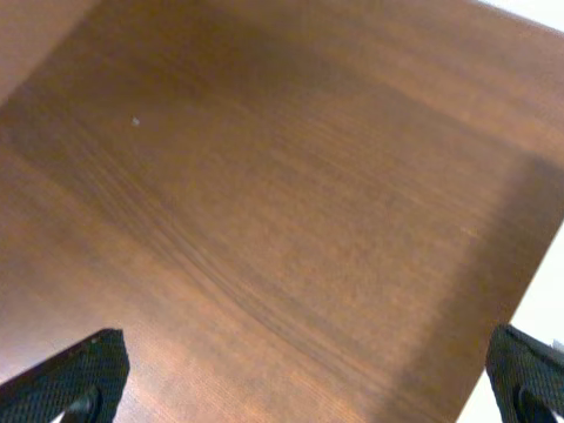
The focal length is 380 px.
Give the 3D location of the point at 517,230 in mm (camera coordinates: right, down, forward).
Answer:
(203, 17, 312)

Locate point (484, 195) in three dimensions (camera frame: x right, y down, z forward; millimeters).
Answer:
(181, -14, 328)

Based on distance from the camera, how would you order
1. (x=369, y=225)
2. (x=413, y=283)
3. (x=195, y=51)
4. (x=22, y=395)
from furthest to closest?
(x=195, y=51)
(x=369, y=225)
(x=413, y=283)
(x=22, y=395)

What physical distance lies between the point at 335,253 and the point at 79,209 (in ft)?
0.87

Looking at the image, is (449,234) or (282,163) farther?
(282,163)

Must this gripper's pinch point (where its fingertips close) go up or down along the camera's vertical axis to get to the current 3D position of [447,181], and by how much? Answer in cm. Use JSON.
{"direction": "up", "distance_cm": 6.1}

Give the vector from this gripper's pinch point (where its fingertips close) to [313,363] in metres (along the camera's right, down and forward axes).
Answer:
(0.020, 0.091, 0.217)

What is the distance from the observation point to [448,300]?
12.05 inches

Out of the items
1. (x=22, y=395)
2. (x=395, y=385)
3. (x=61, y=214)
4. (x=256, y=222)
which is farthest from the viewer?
(x=61, y=214)

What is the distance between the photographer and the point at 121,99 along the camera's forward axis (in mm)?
442

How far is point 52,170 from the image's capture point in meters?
0.43

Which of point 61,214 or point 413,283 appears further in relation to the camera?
point 61,214

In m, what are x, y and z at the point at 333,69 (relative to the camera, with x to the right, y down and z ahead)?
(0.055, -0.150, 0.402)

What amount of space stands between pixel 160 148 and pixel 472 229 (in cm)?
31.8

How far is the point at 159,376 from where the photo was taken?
1.093 ft

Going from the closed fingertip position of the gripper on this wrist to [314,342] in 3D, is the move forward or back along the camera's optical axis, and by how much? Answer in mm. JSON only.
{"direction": "forward", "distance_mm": 222}

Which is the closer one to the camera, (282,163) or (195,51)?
(282,163)

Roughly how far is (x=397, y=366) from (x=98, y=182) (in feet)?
1.12

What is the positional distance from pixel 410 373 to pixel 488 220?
0.15 m

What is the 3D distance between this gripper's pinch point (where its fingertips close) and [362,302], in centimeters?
23.7

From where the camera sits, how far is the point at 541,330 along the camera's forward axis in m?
0.28

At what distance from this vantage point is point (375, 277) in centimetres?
32.4

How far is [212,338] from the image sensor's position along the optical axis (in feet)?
1.10

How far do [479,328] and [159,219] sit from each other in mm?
305

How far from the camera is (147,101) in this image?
0.43m

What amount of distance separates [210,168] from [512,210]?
0.937 ft

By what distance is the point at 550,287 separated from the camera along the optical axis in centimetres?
24.9
